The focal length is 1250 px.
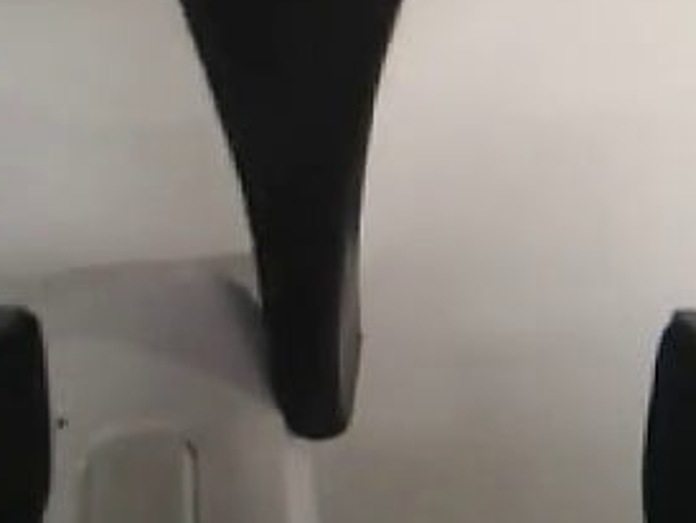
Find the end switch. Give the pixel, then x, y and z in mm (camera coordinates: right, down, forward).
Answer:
[143, 521], at (-22, 28, 141)

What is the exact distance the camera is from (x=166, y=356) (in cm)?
15.0

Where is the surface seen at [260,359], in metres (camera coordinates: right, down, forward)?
(-0.010, 0.011, 0.149)

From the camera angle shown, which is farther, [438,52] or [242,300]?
[438,52]

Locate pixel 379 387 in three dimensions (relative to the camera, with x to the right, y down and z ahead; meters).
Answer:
(0.004, 0.017, 0.174)

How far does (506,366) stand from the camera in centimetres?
17.4

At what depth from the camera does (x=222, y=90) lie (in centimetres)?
11.3

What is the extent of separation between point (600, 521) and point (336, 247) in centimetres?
6.0

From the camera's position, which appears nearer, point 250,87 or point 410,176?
point 250,87

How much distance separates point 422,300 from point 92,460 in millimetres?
55

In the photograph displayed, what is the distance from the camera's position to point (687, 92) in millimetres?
191

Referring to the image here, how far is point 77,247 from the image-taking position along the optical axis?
7.51 inches

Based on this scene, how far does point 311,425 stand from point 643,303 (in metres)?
0.06

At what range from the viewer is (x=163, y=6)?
209 millimetres

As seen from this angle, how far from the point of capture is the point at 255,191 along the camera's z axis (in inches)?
4.76

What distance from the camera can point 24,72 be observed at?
0.21 metres

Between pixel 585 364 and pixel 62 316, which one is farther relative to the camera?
pixel 585 364

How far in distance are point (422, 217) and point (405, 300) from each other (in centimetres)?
1.4
